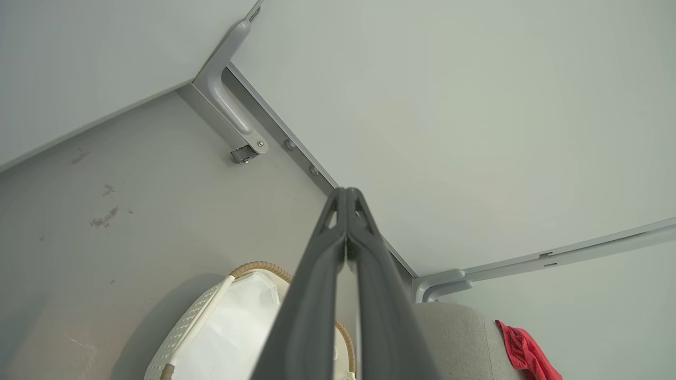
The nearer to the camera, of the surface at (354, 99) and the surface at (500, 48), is the surface at (500, 48).
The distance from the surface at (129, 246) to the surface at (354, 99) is fifty-two centimetres.
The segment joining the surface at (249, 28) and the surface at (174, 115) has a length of twenty-five centimetres.
